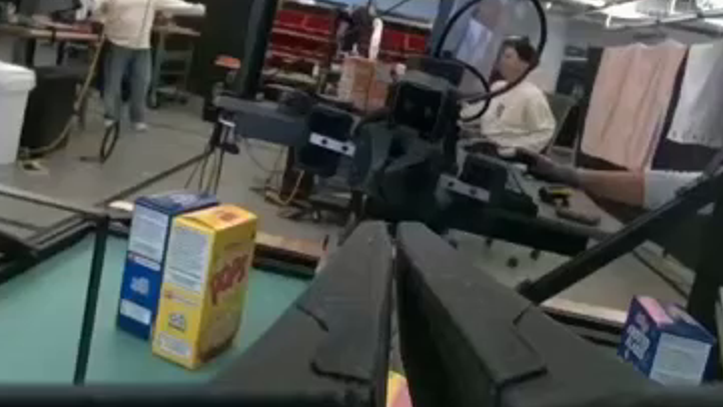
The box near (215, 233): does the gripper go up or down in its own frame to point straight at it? Down
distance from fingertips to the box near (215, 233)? About 429 millimetres
